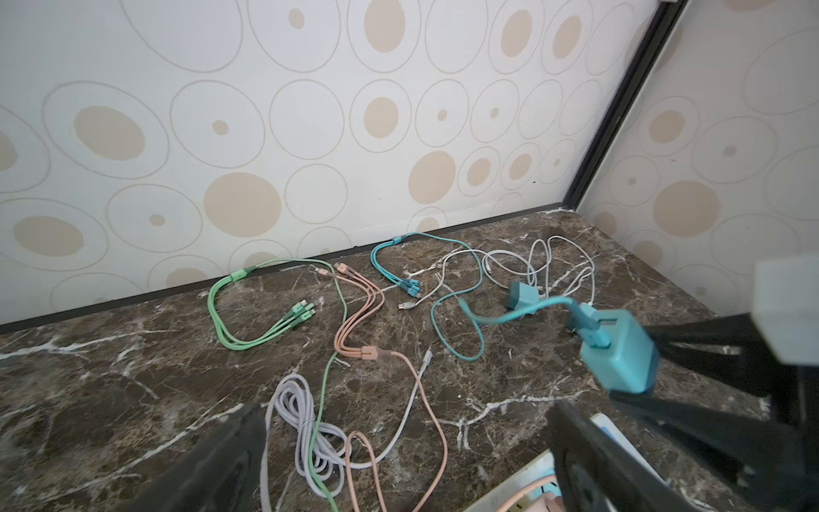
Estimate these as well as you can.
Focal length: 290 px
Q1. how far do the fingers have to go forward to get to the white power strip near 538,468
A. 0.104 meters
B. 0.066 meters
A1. A.

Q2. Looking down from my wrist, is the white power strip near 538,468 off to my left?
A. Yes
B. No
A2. B.

